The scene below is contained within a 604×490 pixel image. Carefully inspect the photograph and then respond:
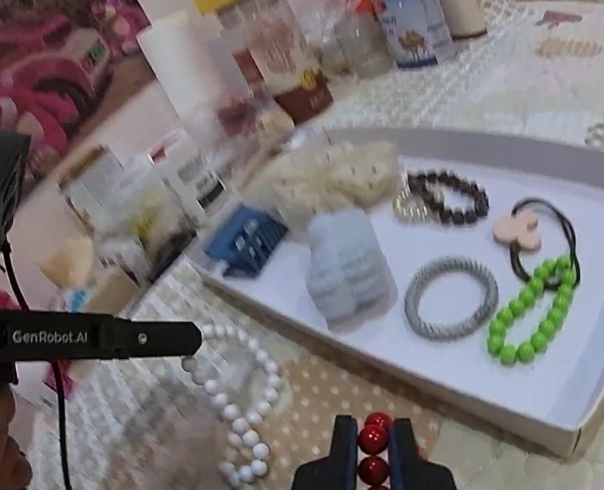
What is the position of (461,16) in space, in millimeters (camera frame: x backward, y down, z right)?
(-598, -415, 252)

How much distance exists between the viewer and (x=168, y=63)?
52.7 centimetres

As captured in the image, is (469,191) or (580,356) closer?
(580,356)

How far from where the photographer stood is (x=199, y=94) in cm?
55.4

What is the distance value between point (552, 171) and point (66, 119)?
55.9 centimetres

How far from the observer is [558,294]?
195 millimetres

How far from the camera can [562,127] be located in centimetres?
32.3

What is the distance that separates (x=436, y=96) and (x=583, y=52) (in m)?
0.25

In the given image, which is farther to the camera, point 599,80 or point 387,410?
point 599,80

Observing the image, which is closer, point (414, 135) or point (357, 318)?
point (357, 318)

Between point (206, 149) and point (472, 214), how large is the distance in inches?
14.11

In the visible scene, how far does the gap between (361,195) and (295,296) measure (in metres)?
0.10

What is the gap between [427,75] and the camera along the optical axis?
544 mm

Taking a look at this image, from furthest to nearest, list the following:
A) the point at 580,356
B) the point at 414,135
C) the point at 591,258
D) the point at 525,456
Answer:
the point at 414,135
the point at 591,258
the point at 580,356
the point at 525,456

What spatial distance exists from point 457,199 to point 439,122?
0.15 metres

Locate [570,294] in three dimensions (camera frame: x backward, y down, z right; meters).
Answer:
(-0.190, 0.022, 0.147)

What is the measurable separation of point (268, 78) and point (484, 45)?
1.142 ft

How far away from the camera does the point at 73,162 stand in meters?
0.49

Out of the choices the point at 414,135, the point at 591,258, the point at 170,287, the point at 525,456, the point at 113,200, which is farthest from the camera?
the point at 113,200

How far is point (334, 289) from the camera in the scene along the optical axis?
23.8cm

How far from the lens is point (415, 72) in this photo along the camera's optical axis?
571mm

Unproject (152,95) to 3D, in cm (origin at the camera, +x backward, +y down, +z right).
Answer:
(-56.3, -23.1, -22.8)

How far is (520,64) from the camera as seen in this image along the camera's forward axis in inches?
18.42
